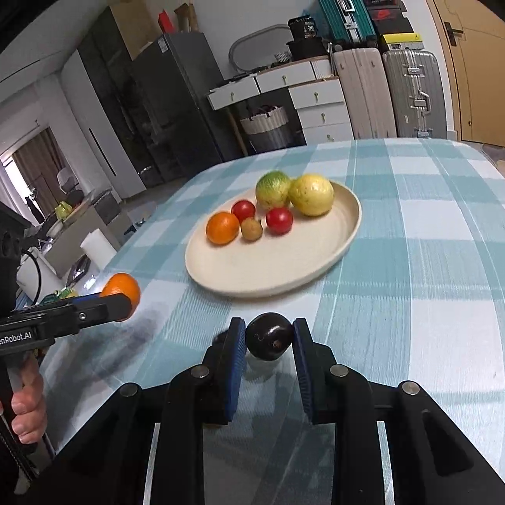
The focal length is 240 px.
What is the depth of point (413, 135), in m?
1.116
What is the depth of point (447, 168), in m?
0.266
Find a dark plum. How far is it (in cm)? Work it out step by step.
Pixel: (269, 337)
Endpoints: (251, 354), (285, 317)
Apparent size = √((285 − 251)² + (354 − 317)²) = 50 px
True size ≈ 2.6 cm
Distance = focal length × true size ÷ apparent size = 240 × 2.6 ÷ 50 = 12.5 cm
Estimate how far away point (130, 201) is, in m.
2.790
